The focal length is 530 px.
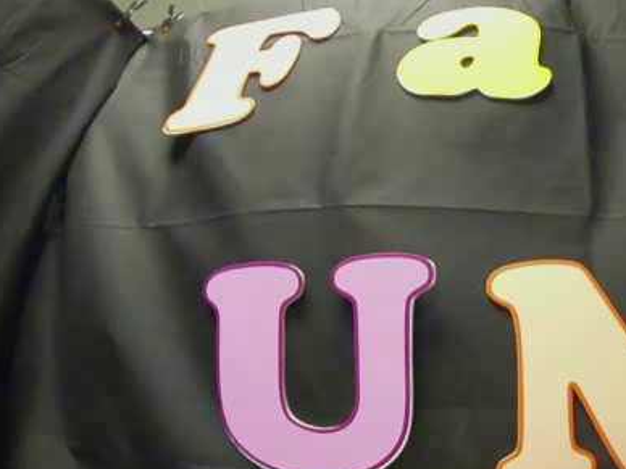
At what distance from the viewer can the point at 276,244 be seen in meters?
0.714

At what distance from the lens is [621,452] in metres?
0.430

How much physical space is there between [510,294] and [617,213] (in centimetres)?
18.6

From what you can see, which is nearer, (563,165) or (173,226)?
(563,165)

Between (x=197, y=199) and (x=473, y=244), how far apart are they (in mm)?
449

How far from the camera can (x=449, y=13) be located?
0.873 metres

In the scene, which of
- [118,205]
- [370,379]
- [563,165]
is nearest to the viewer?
[370,379]

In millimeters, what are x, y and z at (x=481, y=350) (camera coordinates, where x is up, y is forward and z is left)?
(-147, 540, -187)

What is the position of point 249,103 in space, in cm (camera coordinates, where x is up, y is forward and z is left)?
(26.7, 91.1, 12.9)

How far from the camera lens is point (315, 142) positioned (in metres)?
0.795

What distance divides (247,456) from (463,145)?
0.547m

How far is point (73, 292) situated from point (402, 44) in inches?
28.33

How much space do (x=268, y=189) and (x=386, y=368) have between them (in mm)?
361

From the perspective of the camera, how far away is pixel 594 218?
0.571 meters

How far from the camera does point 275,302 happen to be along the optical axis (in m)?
0.656

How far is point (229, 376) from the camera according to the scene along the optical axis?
63.8 cm

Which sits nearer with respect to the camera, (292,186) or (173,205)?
(292,186)

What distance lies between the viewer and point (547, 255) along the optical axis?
1.856 feet

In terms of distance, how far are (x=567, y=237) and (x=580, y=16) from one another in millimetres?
529

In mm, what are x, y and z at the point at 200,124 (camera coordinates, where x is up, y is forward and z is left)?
(235, 937, 220)

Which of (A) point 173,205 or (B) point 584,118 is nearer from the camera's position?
(B) point 584,118

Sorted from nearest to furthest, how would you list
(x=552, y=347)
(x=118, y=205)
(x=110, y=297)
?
1. (x=552, y=347)
2. (x=110, y=297)
3. (x=118, y=205)

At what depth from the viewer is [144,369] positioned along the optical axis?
70.0 cm
